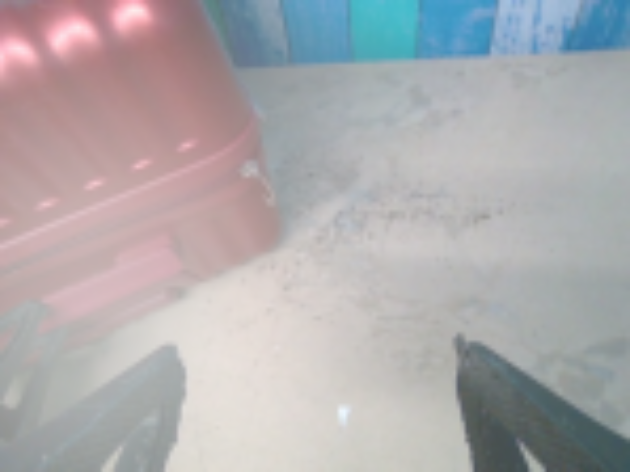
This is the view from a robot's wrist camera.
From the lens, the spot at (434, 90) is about 48.8 cm away.
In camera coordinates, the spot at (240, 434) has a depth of 28.9 cm.
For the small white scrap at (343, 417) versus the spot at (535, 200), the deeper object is the spot at (535, 200).
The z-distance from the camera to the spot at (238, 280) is 37.1 cm.
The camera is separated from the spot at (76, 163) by 21.1 cm.
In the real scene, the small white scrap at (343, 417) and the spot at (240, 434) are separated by 7.8 cm, point to point.
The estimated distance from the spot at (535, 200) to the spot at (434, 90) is 20.2 cm.
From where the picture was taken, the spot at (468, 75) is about 49.5 cm away.
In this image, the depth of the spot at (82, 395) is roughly 32.8 cm.
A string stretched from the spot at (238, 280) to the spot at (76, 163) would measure 18.9 cm.
